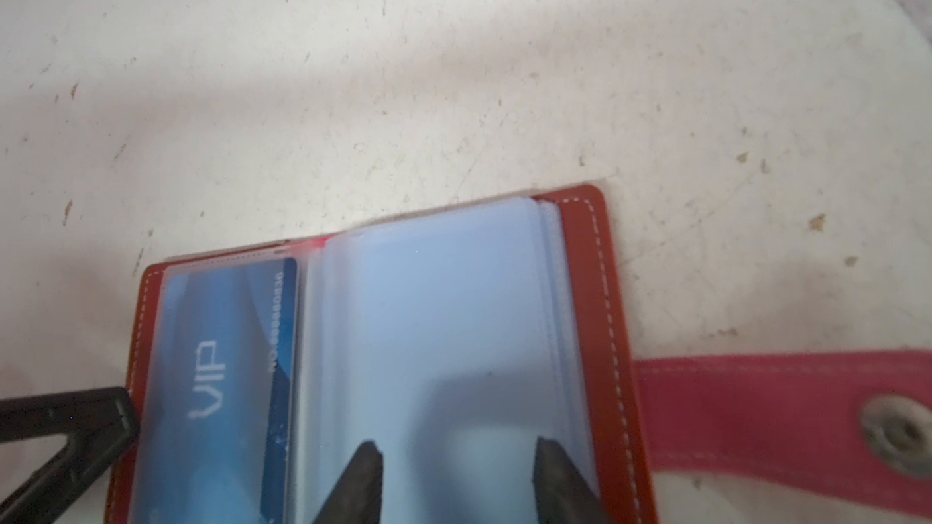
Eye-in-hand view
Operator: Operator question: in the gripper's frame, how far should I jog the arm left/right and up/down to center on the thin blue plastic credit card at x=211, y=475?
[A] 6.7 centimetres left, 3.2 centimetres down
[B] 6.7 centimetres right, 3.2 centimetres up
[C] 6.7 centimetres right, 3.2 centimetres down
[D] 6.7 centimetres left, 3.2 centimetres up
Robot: A
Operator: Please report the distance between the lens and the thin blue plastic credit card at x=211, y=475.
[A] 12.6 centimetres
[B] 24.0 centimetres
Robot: A
